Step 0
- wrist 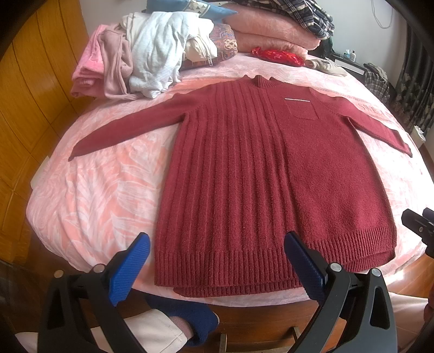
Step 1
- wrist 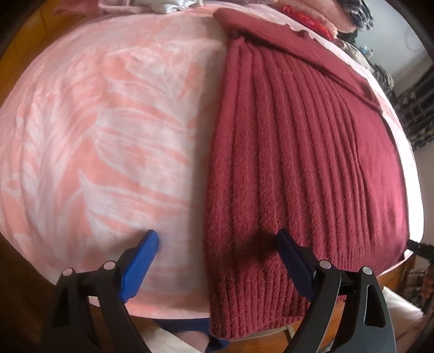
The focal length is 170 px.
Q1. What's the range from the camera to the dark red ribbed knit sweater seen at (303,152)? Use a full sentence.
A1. Along the camera's viewing axis, the dark red ribbed knit sweater seen at (303,152) is 5.9 inches out.

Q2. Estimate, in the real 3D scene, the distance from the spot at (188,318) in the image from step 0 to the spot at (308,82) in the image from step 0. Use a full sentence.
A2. The spot at (188,318) in the image from step 0 and the spot at (308,82) in the image from step 0 are 33.2 inches apart.

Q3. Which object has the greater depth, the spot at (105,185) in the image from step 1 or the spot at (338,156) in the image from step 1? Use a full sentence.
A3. Seen from the camera, of the spot at (105,185) in the image from step 1 and the spot at (338,156) in the image from step 1 the further one is the spot at (338,156) in the image from step 1.

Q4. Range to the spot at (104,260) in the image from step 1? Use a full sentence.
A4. The range from the camera to the spot at (104,260) in the image from step 1 is 3.8 inches.

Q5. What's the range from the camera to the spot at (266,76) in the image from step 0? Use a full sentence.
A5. The z-distance from the camera to the spot at (266,76) in the image from step 0 is 21.6 inches.

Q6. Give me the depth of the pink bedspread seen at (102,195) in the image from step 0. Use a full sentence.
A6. From the lens, the pink bedspread seen at (102,195) in the image from step 0 is about 11.8 inches away.

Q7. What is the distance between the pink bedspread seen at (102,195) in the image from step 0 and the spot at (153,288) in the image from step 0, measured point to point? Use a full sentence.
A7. The straight-line distance between the pink bedspread seen at (102,195) in the image from step 0 and the spot at (153,288) in the image from step 0 is 8.8 inches.

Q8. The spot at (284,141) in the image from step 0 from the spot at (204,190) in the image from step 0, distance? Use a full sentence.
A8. The estimated distance from the spot at (204,190) in the image from step 0 to the spot at (284,141) in the image from step 0 is 7.7 inches.

